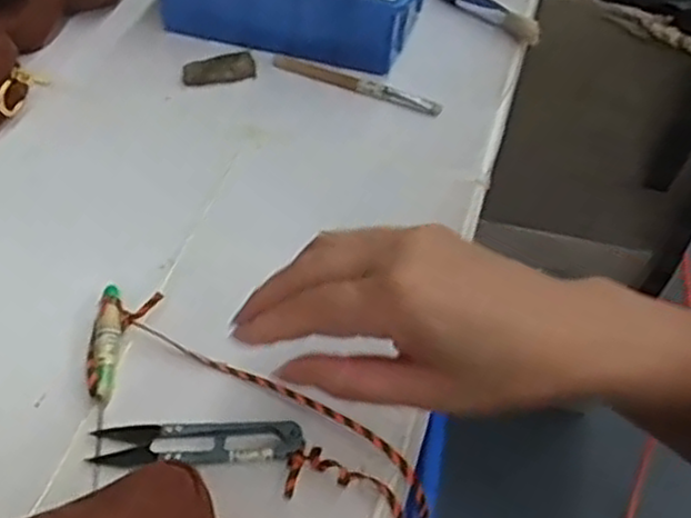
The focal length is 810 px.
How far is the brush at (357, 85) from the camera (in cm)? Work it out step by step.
Edges: (273, 58), (441, 109)
Real size across the view: about 12.4 cm
Apparent size = sqrt((441 - 273)^2 + (109 - 58)^2) = 176 px
Depth = focal length * real size / apparent size = 810 * 12.4 / 176 = 57.1 cm
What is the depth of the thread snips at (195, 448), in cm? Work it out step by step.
Edges: (89, 458), (302, 449)
Real size across the view: about 10.3 cm
Apparent size = sqrt((302 - 89)^2 + (458 - 449)^2) = 213 px
Depth = focal length * real size / apparent size = 810 * 10.3 / 213 = 39.2 cm
